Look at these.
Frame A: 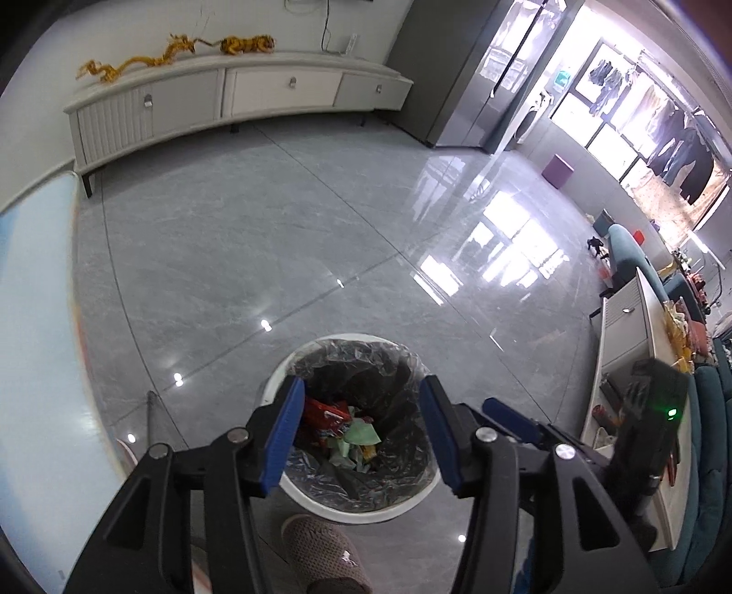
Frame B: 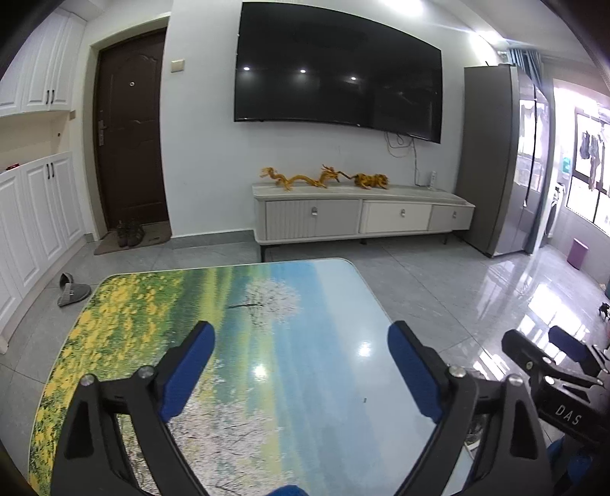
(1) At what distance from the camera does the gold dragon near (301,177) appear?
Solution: Approx. 138.8 centimetres.
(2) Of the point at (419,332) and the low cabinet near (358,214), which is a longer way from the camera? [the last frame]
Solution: The low cabinet near (358,214).
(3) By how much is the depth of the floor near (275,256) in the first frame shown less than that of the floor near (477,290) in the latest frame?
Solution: 43.6 centimetres.
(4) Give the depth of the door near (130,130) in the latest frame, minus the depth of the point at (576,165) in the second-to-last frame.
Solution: -99.3 centimetres.
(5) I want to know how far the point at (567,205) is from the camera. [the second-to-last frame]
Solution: Approx. 244.8 centimetres.
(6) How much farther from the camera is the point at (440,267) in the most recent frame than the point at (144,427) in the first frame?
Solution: 101.9 centimetres.
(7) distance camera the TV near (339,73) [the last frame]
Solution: Approx. 112.8 centimetres.
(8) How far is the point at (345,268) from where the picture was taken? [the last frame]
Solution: Approx. 48.8 centimetres.
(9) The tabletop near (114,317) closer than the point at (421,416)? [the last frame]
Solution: No.
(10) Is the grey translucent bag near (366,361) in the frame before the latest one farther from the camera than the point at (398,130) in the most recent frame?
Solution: No.
